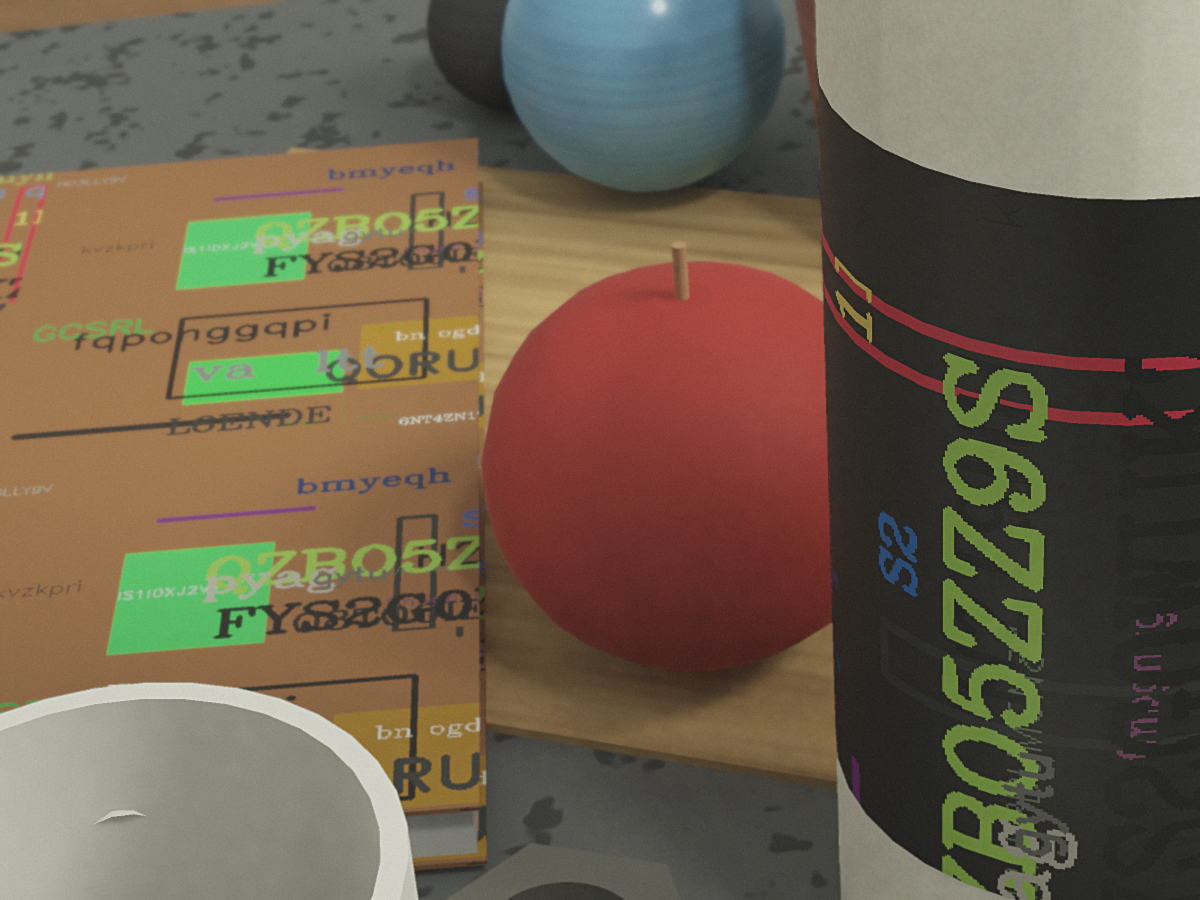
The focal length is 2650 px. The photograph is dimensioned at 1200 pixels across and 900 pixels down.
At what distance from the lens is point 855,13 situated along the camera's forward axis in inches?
12.28

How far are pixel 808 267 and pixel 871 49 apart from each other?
285mm

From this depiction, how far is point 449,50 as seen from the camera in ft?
2.154

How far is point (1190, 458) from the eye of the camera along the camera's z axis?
12.63 inches

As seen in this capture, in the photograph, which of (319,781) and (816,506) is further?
(816,506)

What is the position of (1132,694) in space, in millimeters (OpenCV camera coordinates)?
(69, 32, 341)

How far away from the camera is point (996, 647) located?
0.343 meters

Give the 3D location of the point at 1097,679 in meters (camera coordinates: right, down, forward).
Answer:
(0.064, 0.030, 0.340)

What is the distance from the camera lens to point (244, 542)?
498mm

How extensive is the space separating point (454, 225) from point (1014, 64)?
1.020 ft

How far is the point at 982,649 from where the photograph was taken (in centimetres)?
34.4

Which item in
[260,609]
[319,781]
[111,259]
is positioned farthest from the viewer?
[111,259]

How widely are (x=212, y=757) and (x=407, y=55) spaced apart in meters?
0.421

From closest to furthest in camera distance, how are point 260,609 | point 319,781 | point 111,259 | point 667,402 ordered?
point 319,781 → point 667,402 → point 260,609 → point 111,259

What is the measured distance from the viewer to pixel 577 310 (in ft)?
1.502

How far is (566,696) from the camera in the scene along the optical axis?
47.3cm

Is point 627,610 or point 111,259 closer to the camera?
point 627,610

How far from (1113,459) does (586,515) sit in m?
0.135

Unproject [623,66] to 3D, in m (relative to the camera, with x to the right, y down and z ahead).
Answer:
(0.005, -0.085, 0.588)

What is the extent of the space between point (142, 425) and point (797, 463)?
0.523 feet

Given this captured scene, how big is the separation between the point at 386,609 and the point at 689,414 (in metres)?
0.076

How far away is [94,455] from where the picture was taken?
0.528 metres
